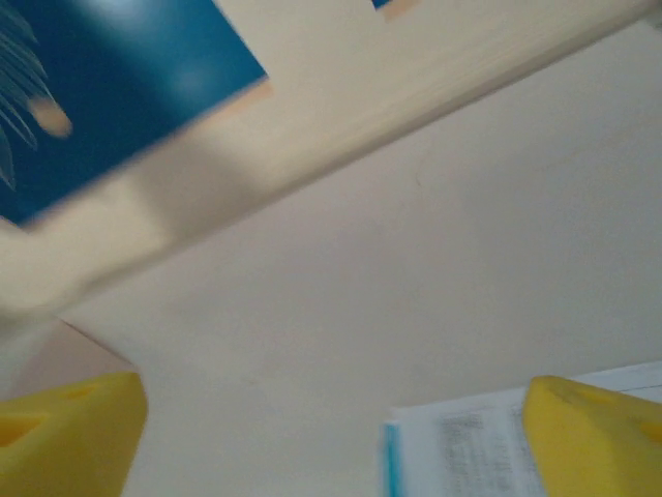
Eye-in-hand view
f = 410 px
Operator: Measure the surface at (578, 176) to the surface at (372, 145), straight line. (Unit: centimetres)
Robot: 22.4
Operator: Depth to the surface at (372, 145), please. (Unit: centimetres)
Robot: 47.9
Operator: the surface at (520, 68) further from lens than the surface at (572, 124)
Robot: Yep.
Operator: Tell which is farther away: the surface at (449, 317) or the surface at (498, 37).
Robot: surface at (498, 37)
Operator: Where along the depth axis is the surface at (595, 239), counting from the camera (centimetres)?
Robot: 28.9
